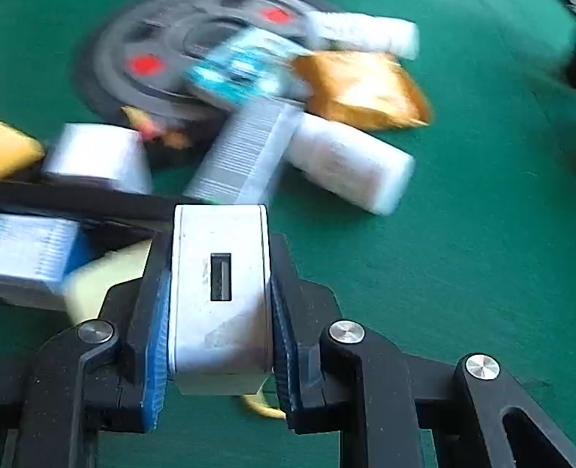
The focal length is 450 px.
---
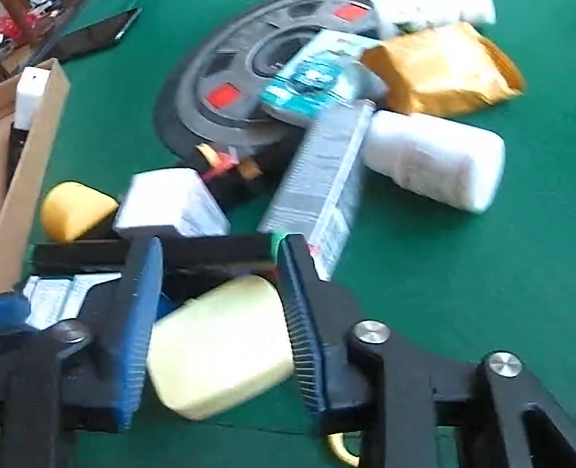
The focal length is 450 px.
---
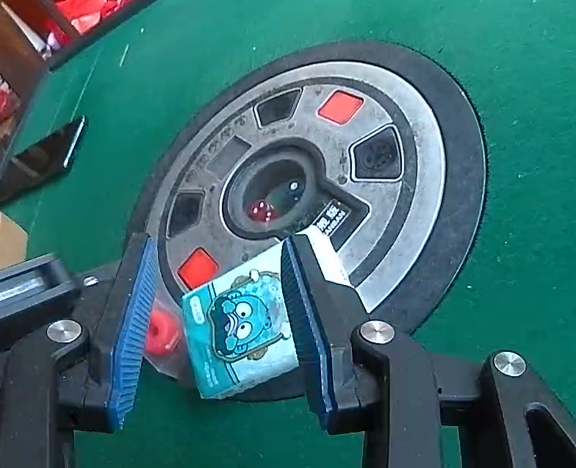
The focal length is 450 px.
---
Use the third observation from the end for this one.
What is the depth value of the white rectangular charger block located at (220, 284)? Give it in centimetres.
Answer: 10.4 cm
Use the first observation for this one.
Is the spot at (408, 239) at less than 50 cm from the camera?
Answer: yes
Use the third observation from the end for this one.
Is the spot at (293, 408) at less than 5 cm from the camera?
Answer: no
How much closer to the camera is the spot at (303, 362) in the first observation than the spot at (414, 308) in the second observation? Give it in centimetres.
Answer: 10.0 cm
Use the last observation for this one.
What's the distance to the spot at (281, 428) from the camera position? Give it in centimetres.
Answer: 18.4 cm
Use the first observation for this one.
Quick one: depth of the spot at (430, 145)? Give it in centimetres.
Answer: 26.9 cm
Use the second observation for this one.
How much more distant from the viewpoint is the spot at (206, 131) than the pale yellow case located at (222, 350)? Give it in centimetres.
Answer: 11.4 cm
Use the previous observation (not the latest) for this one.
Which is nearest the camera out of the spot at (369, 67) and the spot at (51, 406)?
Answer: the spot at (51, 406)
